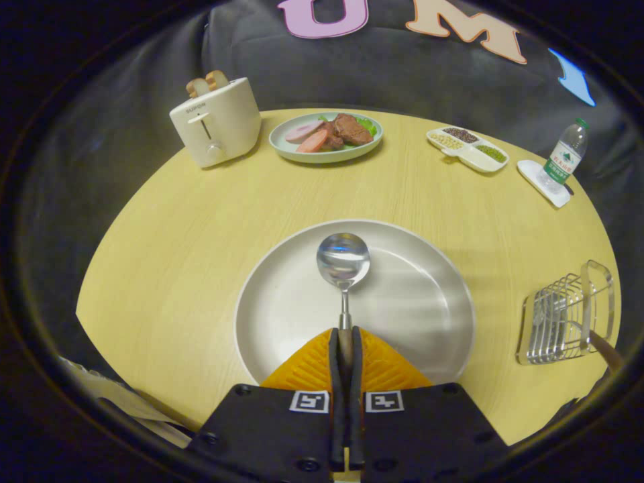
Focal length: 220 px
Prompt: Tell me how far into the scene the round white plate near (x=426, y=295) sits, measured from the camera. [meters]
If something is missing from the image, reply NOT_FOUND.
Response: 0.187 m

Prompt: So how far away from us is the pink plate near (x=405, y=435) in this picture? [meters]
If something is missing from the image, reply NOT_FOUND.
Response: NOT_FOUND

